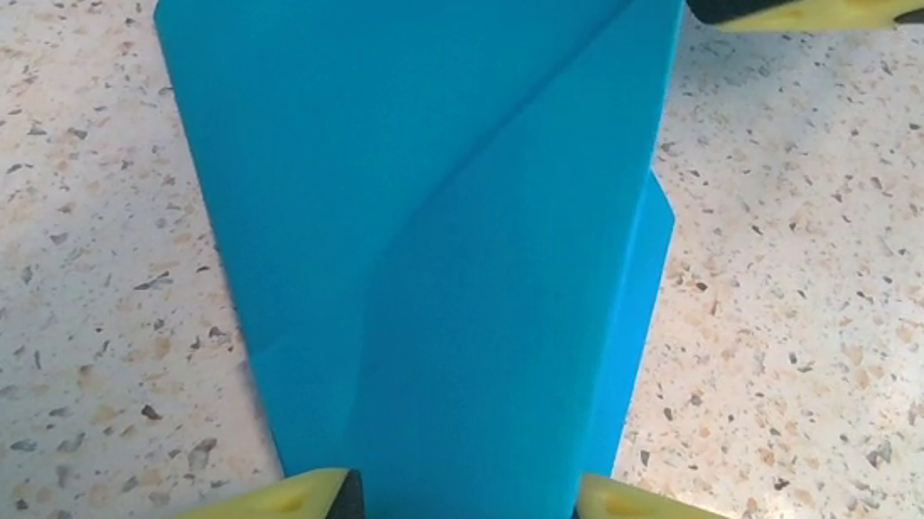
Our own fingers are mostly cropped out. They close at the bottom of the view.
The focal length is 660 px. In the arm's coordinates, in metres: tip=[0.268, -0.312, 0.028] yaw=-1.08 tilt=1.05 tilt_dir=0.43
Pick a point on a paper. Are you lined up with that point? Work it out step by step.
Paper: at (445, 194)
Where the gripper would land if it went straight down: (454, 502)
Error right in the picture ≈ -0.002 m
Error up in the picture ≈ 0.047 m
Picture right, in the arm's axes = (cos(yaw), sin(yaw)) = (cos(-1.08), sin(-1.08)) = (0.471, -0.882)
Picture up, in the arm's axes = (-sin(yaw), cos(yaw)) = (0.882, 0.471)
Move = error right × picture right + error up × picture up = -0.002 × (0.471, -0.882) + 0.047 × (0.882, 0.471) = (0.041, 0.024) m
Target = tip + move = (0.268, -0.312) + (0.041, 0.024) = (0.309, -0.288) m
Length of the move = √(0.041² + 0.024²) = 0.048 m
Lined up (within 0.02 m)? 0.048 ≥ 0.02, so no
